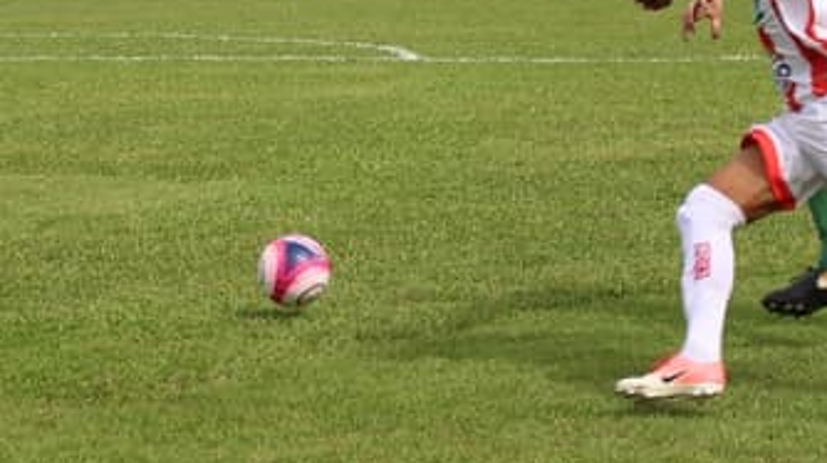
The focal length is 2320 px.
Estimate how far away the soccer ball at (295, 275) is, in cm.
882.8
